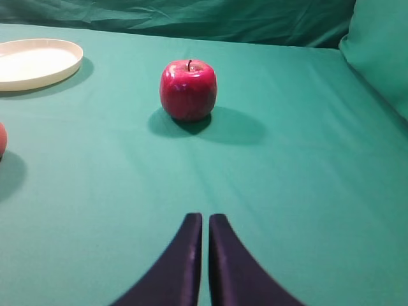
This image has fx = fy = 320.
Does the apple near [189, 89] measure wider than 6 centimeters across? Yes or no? yes
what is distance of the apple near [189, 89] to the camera 37.6 centimeters
